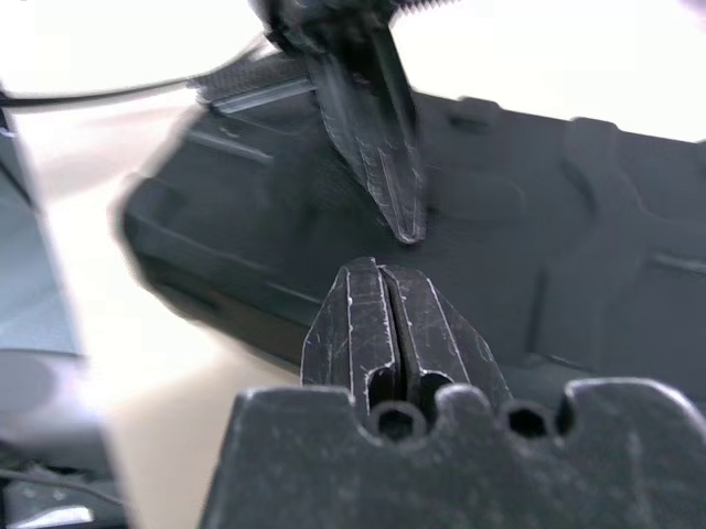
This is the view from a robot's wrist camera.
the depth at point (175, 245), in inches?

5.9

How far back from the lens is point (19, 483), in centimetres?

30.9

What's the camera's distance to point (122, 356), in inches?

7.4

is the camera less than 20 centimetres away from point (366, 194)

yes

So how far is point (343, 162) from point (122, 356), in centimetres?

12.6

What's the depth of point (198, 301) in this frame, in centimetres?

15.7

